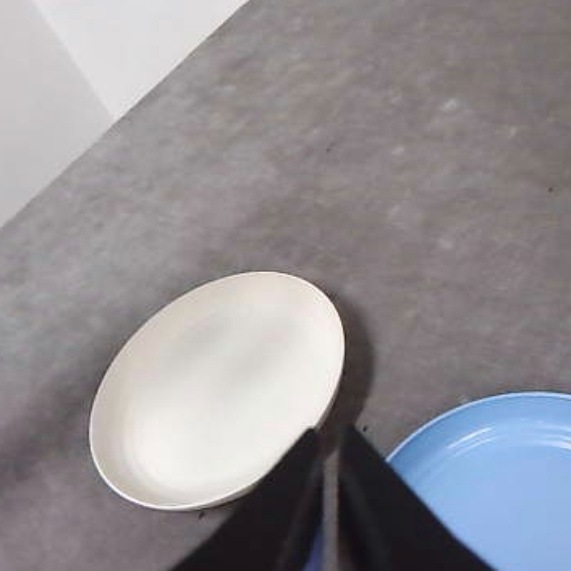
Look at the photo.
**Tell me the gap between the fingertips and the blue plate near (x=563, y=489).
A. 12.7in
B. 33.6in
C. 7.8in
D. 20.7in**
A.

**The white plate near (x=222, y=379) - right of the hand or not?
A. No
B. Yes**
A.

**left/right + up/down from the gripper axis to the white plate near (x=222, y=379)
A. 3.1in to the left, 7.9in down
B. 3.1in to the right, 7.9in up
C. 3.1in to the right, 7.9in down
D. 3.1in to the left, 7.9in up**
A.

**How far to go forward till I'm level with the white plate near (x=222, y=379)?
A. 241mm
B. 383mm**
B.

